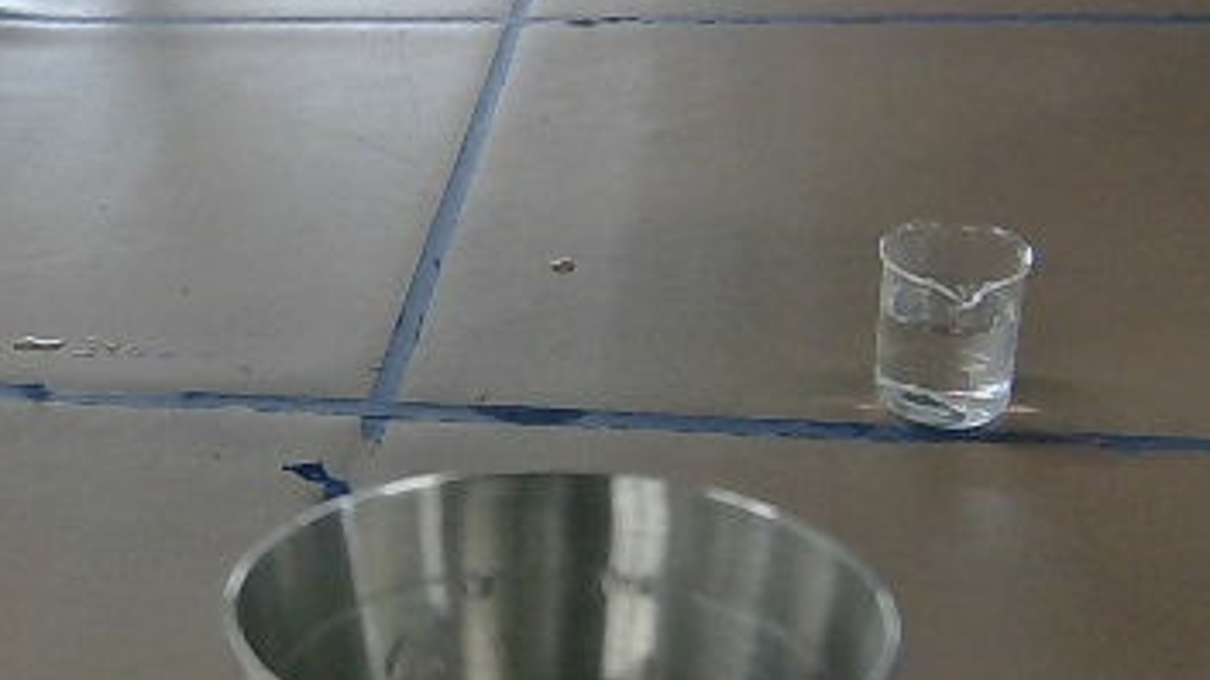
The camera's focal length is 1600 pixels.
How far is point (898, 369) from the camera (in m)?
0.562
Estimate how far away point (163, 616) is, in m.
0.498
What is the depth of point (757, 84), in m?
0.824
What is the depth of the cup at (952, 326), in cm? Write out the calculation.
Real span: about 4.5 cm
Endpoints: (877, 319), (1014, 332)
Apparent span = sqrt((1014 - 877)^2 + (332 - 319)^2) = 138 px
Distance from the camera = focal length * real span / apparent span = 1600 * 4.5 / 138 = 52.2 cm
